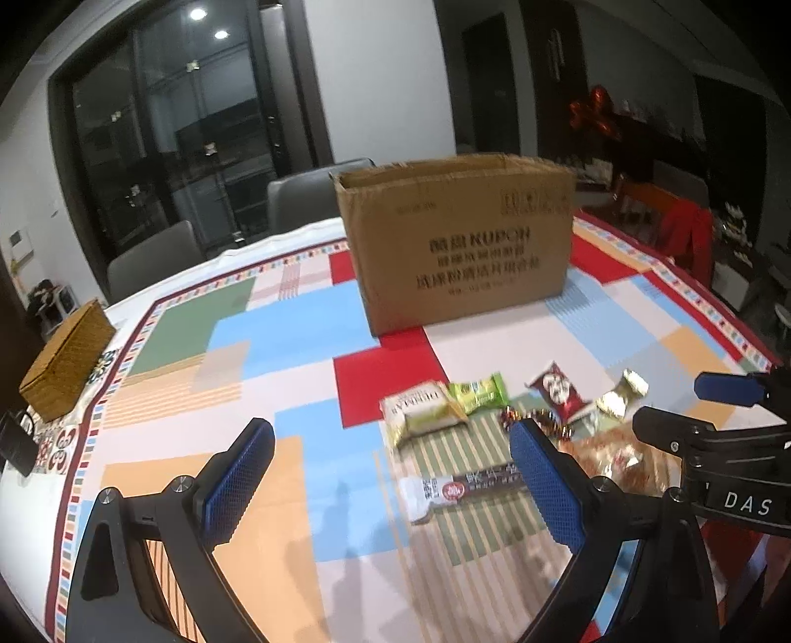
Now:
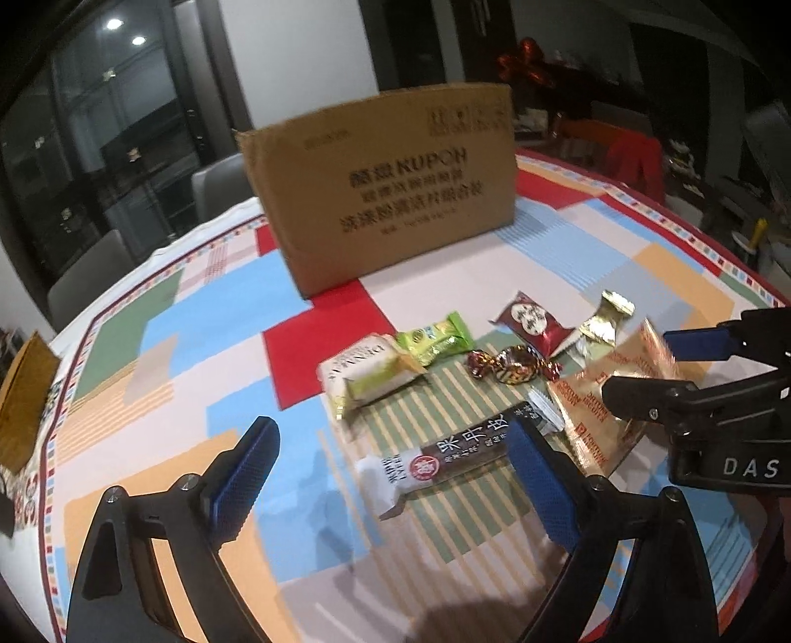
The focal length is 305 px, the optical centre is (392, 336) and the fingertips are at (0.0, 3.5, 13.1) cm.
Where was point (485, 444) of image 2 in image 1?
[501, 481]
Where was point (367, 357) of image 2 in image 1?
[425, 400]
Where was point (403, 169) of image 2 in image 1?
[475, 242]
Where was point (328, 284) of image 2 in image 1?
[396, 327]
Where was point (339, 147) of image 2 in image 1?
[425, 216]
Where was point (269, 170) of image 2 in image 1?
[363, 227]
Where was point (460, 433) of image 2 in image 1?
[484, 470]
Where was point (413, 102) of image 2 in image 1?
[491, 184]
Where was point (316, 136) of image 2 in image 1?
[407, 204]
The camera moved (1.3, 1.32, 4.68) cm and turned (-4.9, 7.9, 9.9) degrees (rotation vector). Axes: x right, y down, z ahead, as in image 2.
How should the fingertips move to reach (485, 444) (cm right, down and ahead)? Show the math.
In image 1: (501, 481)
Lens distortion: too large to triangulate
Depth by eye: about 13.4 cm
Right of the camera: about 4.4 cm
Down from the camera: about 5.2 cm
Offset = (right, down, depth) - fingertips = (4.4, 5.2, 13.4) - (0.0, 3.5, 13.1) = (4.4, 1.7, 0.3) cm
Between the fingers? maybe
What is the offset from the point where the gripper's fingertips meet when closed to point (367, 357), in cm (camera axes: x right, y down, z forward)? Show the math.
In image 1: (425, 400)
Lens distortion: small
With the camera's turn undone = (425, 400) rotated by (4.9, -7.9, -9.9) degrees = (391, 370)
Shift in x = 391 - 367 = 24 px
Pixels from centre = 391 - 392 = -1 px
Depth = (focal length * move right - pixels from centre * move ahead) / shift = (305 * 1.3 - (-1) * 4.68) / 24 = (396.5 - (-4.68)) / 24 = 401.18 / 24 = 16.7 cm
Right of the camera = (x - centre x) * depth / focal length = (367 - 392) * 16.7 / 305 = -1.4 cm
Down from the camera = (y - centre y) * depth / focal length = (357 - 336) * 16.7 / 305 = 1.1 cm
Offset = (right, down, depth) - fingertips = (-1.4, 1.1, 16.7) - (0.0, 3.5, 13.1) = (-1.4, -2.4, 3.6) cm
Between the fingers? no
